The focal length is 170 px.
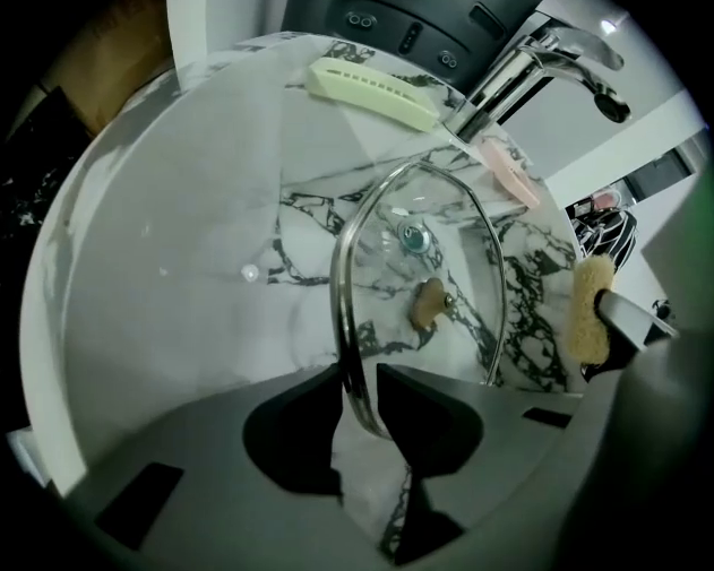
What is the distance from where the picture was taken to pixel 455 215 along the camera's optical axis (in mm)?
257

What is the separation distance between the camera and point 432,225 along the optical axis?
27.3cm

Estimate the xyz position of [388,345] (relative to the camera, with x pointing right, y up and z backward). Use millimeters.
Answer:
(37, -71, -194)

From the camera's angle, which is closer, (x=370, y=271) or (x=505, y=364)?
(x=370, y=271)

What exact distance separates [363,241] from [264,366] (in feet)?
0.61

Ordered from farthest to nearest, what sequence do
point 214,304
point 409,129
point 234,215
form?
point 234,215 → point 214,304 → point 409,129

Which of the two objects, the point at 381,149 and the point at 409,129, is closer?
the point at 409,129

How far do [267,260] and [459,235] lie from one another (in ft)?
1.07

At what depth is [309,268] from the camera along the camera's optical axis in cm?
18.8

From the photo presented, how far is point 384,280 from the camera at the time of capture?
8.42 inches

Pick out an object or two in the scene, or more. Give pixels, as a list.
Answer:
- marble sink (200, 233)
- glass pot lid (421, 260)

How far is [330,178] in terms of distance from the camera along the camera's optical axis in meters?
0.19

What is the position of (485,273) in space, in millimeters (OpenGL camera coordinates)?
(258, 24, -292)

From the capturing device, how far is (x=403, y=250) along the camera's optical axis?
0.24 metres

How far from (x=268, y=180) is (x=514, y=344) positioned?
0.46 m

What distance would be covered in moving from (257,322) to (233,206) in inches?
5.43

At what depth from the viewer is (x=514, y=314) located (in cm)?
24.7

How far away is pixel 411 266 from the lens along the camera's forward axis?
0.23 metres
